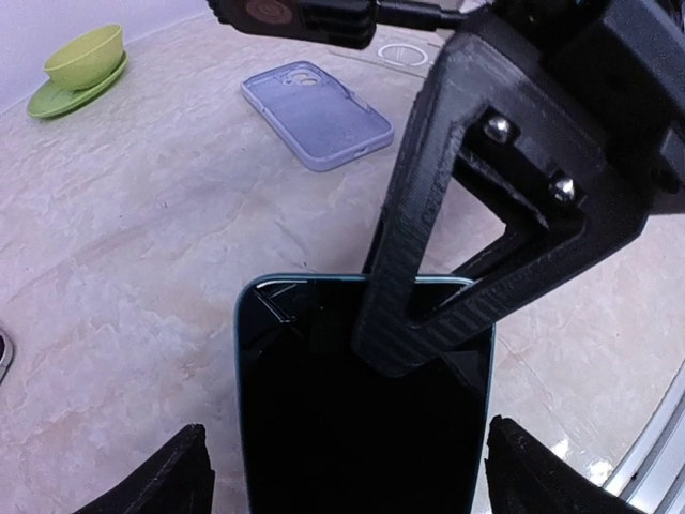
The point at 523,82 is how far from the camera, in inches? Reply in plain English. Depth: 2.7 in.
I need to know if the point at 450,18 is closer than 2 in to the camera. No
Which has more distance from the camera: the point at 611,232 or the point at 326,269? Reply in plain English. The point at 326,269, I'd say.
